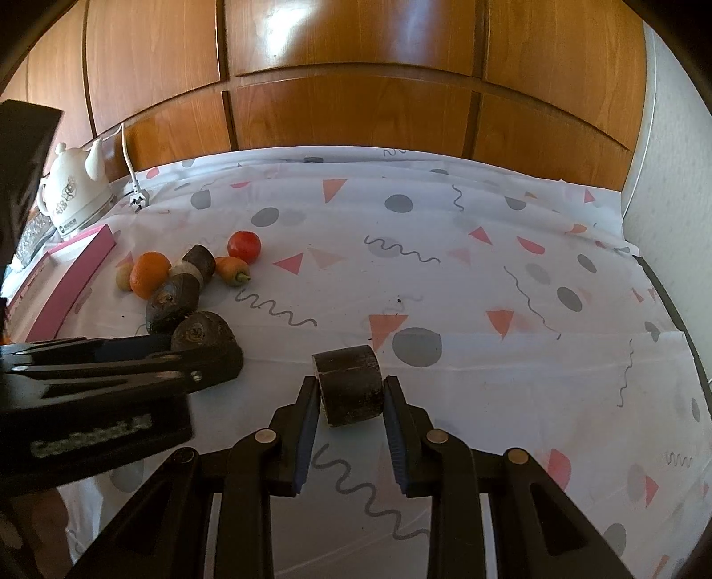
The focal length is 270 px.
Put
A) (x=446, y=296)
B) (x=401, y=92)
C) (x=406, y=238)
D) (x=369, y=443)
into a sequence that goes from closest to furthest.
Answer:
1. (x=369, y=443)
2. (x=446, y=296)
3. (x=406, y=238)
4. (x=401, y=92)

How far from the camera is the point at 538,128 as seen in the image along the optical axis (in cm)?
29.2

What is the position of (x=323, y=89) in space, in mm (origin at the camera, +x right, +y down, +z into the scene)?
(-39, -331, 311)

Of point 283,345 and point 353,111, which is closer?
point 283,345

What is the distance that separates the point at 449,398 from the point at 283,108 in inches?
17.46

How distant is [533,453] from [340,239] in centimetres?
22.0

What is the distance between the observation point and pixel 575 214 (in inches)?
11.87

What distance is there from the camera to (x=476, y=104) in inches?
11.63

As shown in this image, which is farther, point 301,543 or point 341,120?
point 341,120

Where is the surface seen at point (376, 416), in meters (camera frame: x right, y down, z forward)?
(0.012, 0.048, 0.118)

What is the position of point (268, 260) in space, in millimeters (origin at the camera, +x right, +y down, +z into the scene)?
(-68, -42, 220)

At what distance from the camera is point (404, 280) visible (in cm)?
20.2

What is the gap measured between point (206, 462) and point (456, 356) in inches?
5.56

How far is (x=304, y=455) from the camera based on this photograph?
0.252 ft

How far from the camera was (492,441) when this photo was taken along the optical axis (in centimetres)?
11.7

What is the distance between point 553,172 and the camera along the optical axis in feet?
1.111

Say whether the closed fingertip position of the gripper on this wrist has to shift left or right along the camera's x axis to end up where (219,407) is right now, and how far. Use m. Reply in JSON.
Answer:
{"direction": "left", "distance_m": 0.072}

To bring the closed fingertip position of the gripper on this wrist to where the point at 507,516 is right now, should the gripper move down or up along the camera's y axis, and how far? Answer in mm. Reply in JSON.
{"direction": "down", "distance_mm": 17}

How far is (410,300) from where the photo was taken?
0.615 ft

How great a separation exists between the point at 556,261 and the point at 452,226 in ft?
0.406

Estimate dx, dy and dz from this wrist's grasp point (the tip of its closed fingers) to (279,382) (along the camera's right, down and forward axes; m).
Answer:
(-0.039, 0.003, 0.015)

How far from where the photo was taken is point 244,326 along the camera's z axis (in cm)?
17.1

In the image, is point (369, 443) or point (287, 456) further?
point (369, 443)

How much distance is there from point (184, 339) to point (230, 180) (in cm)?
29.8

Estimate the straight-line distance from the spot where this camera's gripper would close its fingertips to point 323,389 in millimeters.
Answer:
23

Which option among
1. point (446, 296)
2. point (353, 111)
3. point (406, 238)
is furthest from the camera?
point (353, 111)

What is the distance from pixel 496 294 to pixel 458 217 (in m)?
0.112
